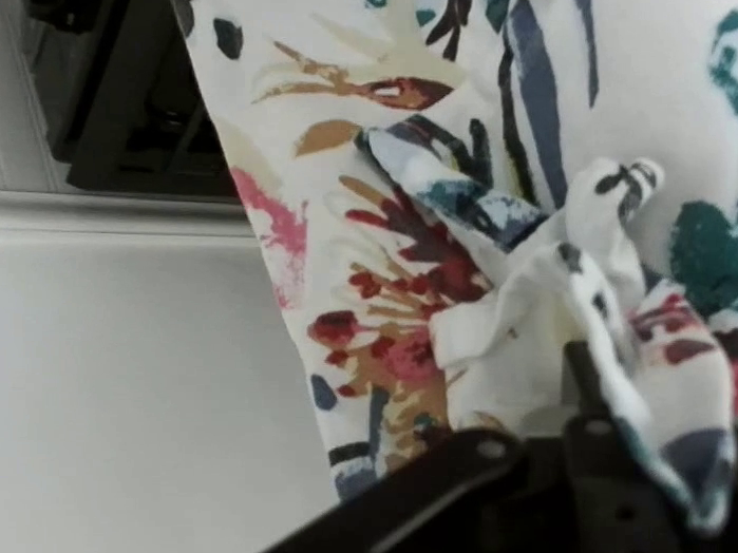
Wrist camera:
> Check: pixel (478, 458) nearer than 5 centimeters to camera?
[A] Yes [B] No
[B]
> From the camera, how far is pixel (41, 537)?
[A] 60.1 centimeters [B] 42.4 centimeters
[A]
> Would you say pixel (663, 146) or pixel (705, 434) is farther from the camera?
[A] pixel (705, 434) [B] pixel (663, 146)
[B]
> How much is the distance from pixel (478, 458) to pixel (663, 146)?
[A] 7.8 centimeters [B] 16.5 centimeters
[A]
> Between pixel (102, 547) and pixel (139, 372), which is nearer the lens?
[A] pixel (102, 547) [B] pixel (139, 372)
[A]
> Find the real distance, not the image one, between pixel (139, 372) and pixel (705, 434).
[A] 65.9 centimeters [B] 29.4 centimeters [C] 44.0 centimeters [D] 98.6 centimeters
[A]
